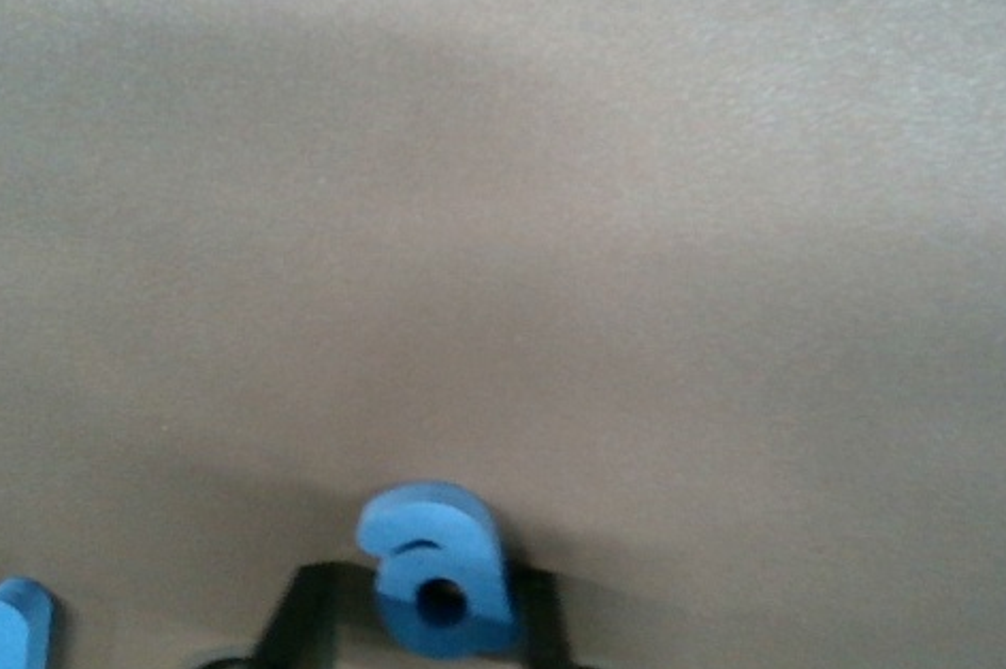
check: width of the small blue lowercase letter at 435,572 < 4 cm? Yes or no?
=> Yes
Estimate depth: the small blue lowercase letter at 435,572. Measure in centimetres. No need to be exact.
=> 15 cm
